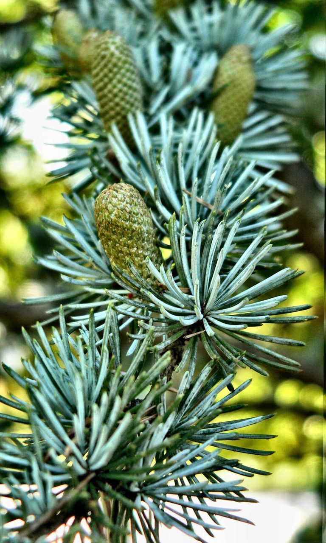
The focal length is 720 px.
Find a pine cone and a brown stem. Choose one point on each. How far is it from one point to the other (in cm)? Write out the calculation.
Pine cone: at (116, 81), depth ≈ 26.2 cm
Brown stem: at (174, 356), depth ≈ 21.4 cm
Difference in the image plane ≈ 9.7 cm
Depth difference = 26.2 − 21.4 = 4.8 cm
Distance = √(difference in the image plane² + depth difference²) = √(9.7² + 4.8²) = 10.8 cm
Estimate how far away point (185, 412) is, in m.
0.206
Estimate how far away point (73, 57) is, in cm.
30.2
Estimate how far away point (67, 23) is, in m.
0.307
